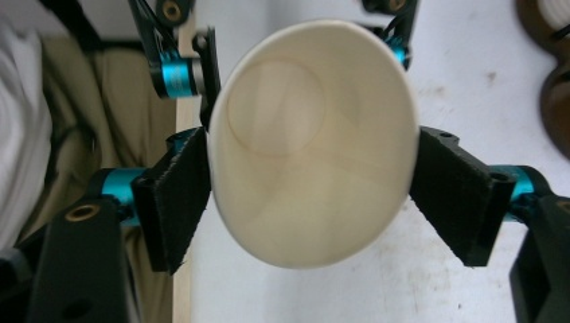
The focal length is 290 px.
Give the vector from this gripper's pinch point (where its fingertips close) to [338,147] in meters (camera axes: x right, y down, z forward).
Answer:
(0.013, -0.012, 0.010)

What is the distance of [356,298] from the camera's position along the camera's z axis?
0.702 ft

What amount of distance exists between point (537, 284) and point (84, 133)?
0.355 m

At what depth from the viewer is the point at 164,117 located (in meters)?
0.348

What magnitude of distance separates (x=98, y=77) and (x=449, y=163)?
0.384 metres

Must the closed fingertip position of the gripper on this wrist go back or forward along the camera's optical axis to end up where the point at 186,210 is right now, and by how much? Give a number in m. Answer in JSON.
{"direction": "back", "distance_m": 0.031}

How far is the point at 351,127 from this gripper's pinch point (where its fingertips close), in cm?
2.7

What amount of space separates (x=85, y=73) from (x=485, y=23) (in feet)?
1.341

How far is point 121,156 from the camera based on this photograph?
0.331 meters

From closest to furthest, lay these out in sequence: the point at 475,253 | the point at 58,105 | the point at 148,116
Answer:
the point at 475,253, the point at 58,105, the point at 148,116

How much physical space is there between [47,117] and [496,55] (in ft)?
1.369

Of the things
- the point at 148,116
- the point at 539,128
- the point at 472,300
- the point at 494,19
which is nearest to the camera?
the point at 472,300

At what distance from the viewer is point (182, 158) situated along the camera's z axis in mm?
81

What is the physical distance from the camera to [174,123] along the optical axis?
1.145 ft

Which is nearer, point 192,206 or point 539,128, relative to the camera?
point 192,206

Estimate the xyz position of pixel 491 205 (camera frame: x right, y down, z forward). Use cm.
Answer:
(5.0, 1.1, 7.0)

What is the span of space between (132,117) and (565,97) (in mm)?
423

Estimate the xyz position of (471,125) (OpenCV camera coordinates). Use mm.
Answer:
(157, -30, 245)

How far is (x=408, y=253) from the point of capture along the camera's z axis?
0.728 ft

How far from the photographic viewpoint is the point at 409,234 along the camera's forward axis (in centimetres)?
22.5

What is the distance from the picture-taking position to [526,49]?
26.2cm

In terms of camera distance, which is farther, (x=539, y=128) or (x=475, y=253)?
(x=539, y=128)

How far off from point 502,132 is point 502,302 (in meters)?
0.134

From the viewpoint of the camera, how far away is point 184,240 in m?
0.082

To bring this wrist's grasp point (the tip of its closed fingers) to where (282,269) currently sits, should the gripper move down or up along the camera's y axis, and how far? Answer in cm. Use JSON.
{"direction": "down", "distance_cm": 7.5}

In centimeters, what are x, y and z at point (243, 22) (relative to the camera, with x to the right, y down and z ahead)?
(-3.6, -12.2, 25.7)

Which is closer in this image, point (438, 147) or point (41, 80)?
point (438, 147)
